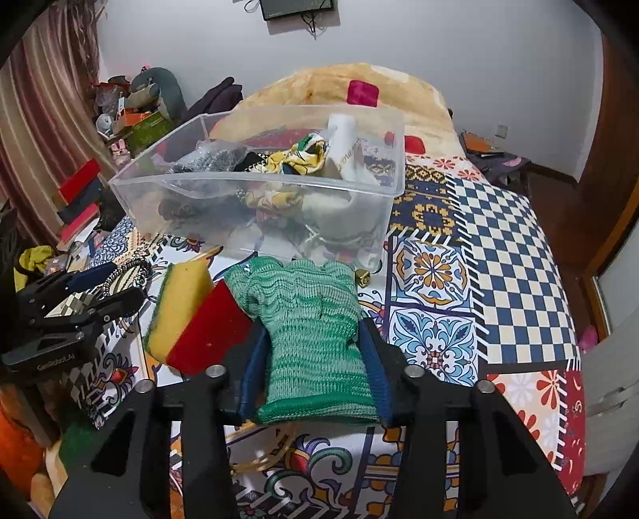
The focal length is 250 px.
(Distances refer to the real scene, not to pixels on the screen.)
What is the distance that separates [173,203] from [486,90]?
1705 mm

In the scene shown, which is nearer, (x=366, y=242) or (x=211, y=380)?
(x=211, y=380)

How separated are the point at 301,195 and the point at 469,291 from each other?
13.7 centimetres

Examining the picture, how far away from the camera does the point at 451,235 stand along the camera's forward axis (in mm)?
191

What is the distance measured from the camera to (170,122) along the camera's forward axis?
4.362 feet

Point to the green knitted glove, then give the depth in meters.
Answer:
(312, 331), 0.105 meters

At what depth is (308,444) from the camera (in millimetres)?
105

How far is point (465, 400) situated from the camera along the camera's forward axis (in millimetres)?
60

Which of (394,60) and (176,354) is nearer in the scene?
(176,354)

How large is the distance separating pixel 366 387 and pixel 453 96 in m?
1.645

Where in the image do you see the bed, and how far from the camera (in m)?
[511, 256], 0.171 m

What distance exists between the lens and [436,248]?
183 millimetres

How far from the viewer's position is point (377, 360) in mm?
85

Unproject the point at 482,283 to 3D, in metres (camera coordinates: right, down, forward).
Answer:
(0.132, 0.014, 0.159)

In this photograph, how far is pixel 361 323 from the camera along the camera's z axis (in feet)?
0.366

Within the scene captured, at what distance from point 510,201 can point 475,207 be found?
0.065 metres

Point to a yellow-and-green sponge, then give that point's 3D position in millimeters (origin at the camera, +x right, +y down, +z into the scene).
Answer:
(180, 304), at (-77, 23, 128)

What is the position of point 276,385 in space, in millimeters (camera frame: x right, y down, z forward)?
(-14, 47, 88)

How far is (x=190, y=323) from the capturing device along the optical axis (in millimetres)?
120
